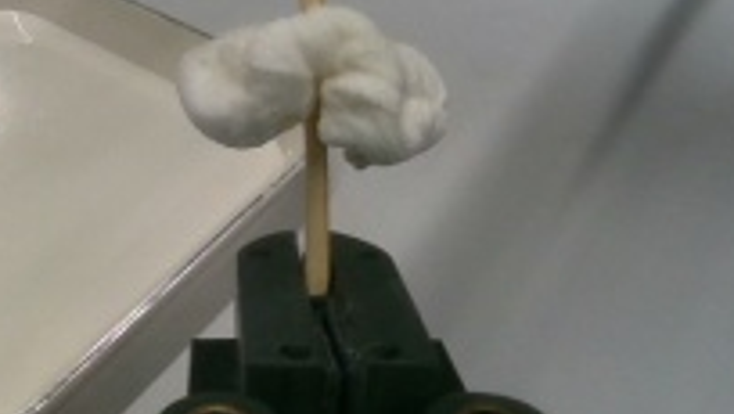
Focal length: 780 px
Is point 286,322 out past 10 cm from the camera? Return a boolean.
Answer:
False
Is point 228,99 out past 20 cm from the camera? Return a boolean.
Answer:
False
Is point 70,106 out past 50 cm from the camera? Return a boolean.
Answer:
False
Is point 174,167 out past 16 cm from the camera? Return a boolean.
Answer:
True
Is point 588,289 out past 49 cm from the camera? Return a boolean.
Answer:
False
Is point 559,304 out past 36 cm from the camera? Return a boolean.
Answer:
False
